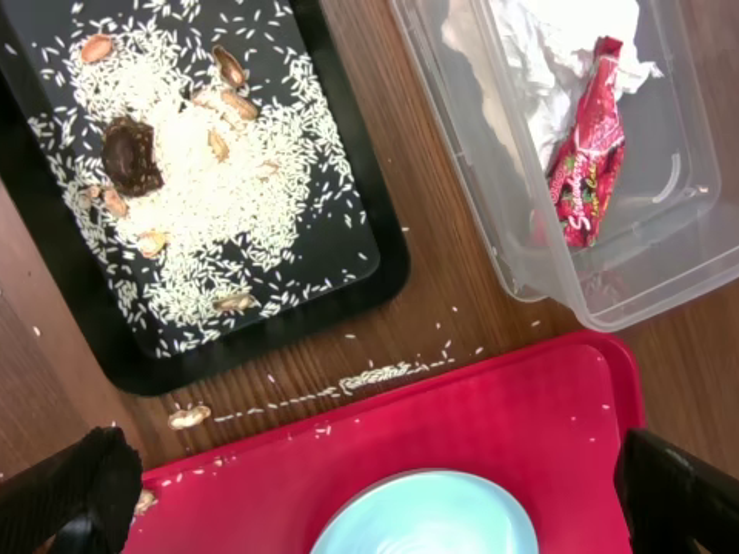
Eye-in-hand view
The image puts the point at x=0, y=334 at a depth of 12.0 in.
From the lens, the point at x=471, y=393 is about 14.5 in away.
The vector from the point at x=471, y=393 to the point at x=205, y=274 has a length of 8.1 in.
